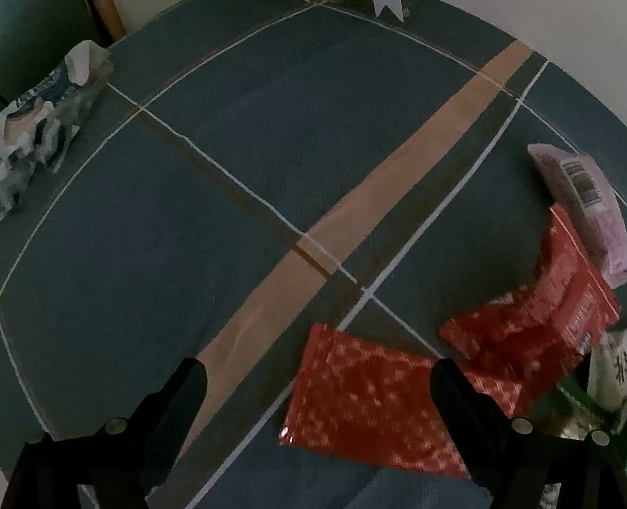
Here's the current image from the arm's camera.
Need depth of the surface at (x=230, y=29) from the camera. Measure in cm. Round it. 25 centimetres
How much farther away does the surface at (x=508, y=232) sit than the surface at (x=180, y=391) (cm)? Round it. 7 centimetres
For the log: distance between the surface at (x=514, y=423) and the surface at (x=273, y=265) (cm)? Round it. 13 centimetres
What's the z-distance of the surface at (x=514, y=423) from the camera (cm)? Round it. 6 centimetres
